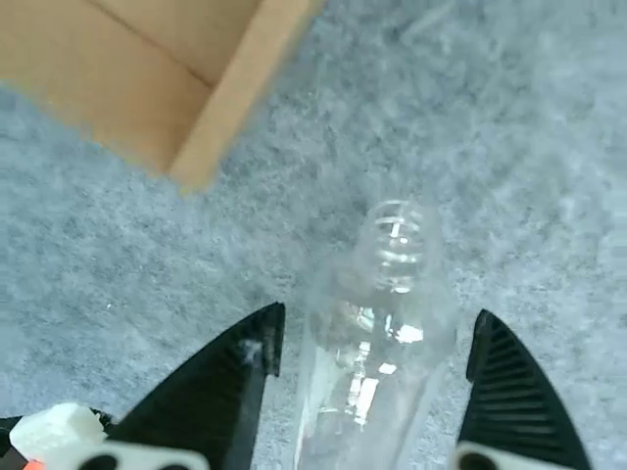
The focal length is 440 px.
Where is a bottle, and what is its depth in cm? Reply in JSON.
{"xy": [382, 322], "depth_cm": 13.8}
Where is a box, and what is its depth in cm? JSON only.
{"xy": [162, 78], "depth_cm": 10.3}
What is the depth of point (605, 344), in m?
0.135
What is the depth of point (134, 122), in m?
0.088
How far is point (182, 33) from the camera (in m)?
0.107
